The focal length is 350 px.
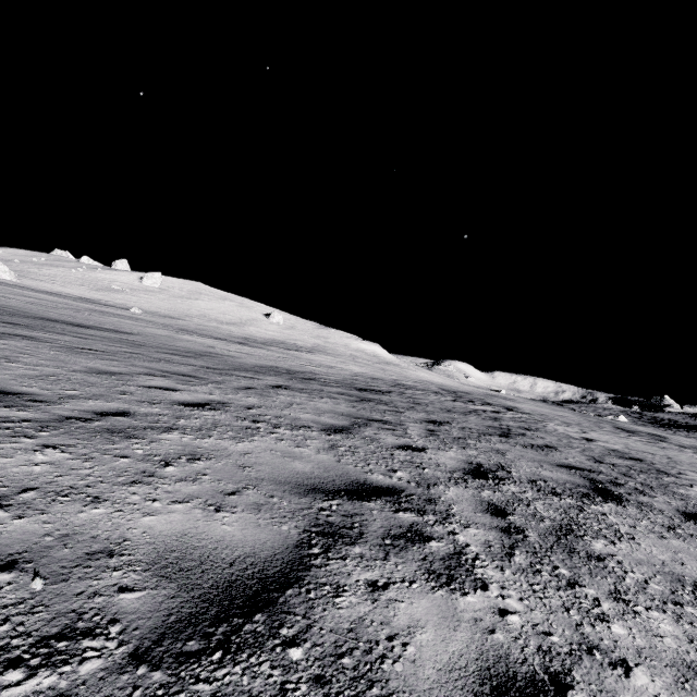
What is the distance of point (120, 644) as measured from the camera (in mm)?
1209

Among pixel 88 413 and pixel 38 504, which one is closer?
pixel 38 504

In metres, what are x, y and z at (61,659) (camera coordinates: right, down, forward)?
(-0.92, 0.99, 1.11)

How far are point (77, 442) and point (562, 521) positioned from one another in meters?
4.55

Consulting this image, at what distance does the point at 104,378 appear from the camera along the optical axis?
5500 mm

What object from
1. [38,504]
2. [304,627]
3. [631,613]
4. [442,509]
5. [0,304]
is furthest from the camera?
[0,304]

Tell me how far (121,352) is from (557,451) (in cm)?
1140

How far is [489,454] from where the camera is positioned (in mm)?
6277

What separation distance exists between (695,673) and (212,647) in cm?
230

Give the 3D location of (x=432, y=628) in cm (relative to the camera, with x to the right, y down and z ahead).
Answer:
(39, 130, 162)

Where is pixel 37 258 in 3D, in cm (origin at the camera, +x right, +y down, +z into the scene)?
(-6809, -1967, 7631)

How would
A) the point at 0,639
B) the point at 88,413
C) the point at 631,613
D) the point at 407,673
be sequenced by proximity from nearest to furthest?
1. the point at 0,639
2. the point at 407,673
3. the point at 631,613
4. the point at 88,413

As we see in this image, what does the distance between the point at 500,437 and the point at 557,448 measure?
170 centimetres

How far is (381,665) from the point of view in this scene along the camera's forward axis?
4.45ft

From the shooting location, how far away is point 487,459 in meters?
5.86

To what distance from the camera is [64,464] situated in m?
2.39

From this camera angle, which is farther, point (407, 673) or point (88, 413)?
point (88, 413)

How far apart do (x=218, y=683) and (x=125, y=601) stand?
53 cm

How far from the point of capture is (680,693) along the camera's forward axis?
1.56 m

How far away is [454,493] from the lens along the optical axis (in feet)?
12.1

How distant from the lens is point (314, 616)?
60.3 inches

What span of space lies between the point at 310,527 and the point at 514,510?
7.82 feet

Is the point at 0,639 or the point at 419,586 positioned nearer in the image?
the point at 0,639
